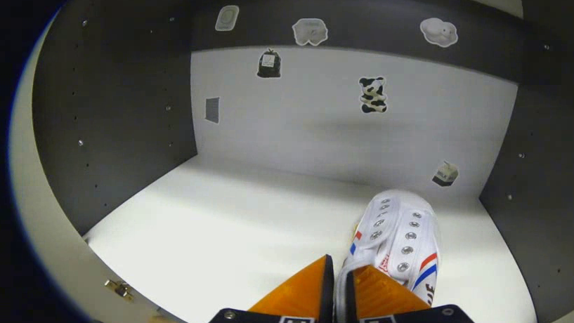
Find the distance between the back wall seen at (372, 94) and the camera.
(A) 26.2 cm
(B) 17.7 cm
(C) 38.7 cm
(D) 12.0 cm
(A)
The point at (428, 75) from the back wall seen at (372, 94), distance?
(A) 3.7 cm
(B) 8.1 cm
(B)
Which of the point at (396, 282) and the point at (428, 75) is at the front, depth-wise?
(A) the point at (396, 282)
(B) the point at (428, 75)
(A)
How far is the point at (217, 44) from me, looking through this camera?
(A) 30.0 cm
(B) 49.2 cm
(A)
depth from camera for the point at (439, 293)
(A) 13.8 cm
(B) 6.9 cm
(A)
I'm wondering how far the point at (439, 293) is from the point at (278, 27).
(A) 8.6 cm
(B) 18.5 cm
(C) 39.8 cm
(D) 4.0 cm
(C)
